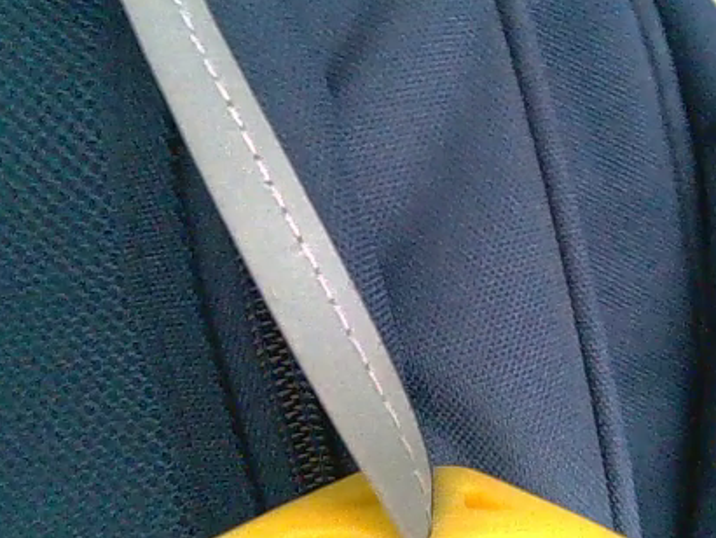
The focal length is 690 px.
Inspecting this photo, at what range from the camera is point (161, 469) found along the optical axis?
92mm

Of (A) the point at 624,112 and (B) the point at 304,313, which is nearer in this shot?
(B) the point at 304,313

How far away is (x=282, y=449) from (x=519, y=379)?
3.5cm

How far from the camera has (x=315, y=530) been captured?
0.07 meters

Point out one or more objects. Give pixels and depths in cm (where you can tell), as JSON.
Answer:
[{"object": "narrow grey stitched strip", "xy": [266, 219], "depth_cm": 7.1}, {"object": "large navy-blue fabric backpack", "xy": [571, 210]}]

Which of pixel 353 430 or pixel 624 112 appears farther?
pixel 624 112

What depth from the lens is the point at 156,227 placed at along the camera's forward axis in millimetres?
91

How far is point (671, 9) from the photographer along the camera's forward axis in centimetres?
12.3

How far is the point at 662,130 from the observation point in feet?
0.39

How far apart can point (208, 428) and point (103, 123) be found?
42 mm

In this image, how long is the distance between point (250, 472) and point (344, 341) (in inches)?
1.20

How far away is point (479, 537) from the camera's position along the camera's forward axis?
71mm

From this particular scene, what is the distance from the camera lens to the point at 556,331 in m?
0.10

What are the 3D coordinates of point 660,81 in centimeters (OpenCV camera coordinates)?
(5.6, -3.5, 12.2)

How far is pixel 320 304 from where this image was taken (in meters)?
0.07

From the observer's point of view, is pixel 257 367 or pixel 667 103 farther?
pixel 667 103

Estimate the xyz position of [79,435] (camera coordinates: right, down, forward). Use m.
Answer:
(-0.035, 0.021, 0.091)
